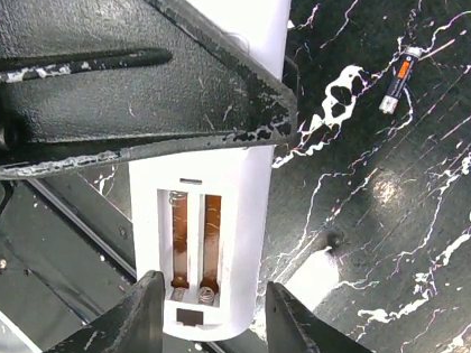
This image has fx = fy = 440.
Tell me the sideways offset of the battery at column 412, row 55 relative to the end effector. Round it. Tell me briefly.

From here, 0.12 meters to the right.

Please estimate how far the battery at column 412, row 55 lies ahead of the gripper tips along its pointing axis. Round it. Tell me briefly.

The battery at column 412, row 55: 0.19 meters.

